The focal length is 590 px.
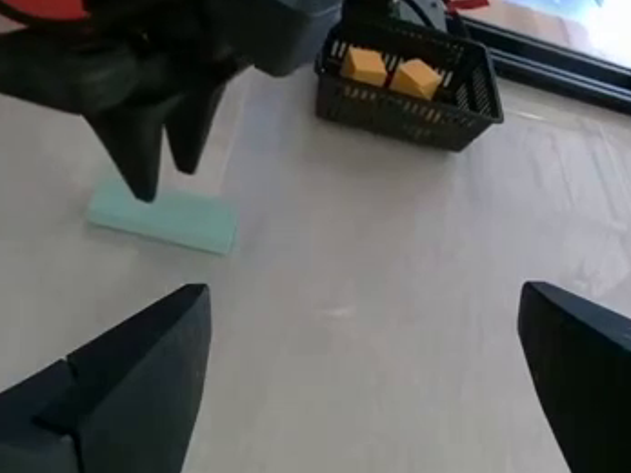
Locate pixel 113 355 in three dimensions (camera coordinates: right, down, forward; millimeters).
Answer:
(-26, 15, 76)

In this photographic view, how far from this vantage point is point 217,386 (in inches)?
12.75

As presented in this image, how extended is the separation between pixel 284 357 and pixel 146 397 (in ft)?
0.898

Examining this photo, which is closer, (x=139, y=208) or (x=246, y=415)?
(x=246, y=415)

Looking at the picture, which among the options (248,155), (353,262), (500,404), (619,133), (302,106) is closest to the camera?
(500,404)

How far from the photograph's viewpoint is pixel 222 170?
0.423 metres

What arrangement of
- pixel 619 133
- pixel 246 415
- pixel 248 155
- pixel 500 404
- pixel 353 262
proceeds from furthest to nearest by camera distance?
1. pixel 619 133
2. pixel 248 155
3. pixel 353 262
4. pixel 500 404
5. pixel 246 415

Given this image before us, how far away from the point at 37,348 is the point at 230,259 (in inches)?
4.76

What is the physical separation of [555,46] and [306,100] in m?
0.319

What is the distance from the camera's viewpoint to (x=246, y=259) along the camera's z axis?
1.250ft

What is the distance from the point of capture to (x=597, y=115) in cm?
60.4

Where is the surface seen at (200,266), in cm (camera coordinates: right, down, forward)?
(-7.1, 1.8, 36.8)

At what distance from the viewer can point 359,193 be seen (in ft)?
1.455

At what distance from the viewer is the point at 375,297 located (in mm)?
388

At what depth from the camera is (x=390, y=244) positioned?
42.0 centimetres

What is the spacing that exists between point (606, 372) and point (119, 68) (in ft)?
0.662

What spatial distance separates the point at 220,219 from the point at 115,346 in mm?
317

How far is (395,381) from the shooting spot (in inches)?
13.94

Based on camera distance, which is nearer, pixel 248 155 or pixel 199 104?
pixel 199 104

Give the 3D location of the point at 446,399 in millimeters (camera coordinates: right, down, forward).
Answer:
(78, 97, 355)

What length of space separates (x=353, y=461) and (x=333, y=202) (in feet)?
0.603

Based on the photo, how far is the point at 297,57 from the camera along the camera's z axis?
26.0cm

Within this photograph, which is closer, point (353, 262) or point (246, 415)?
point (246, 415)
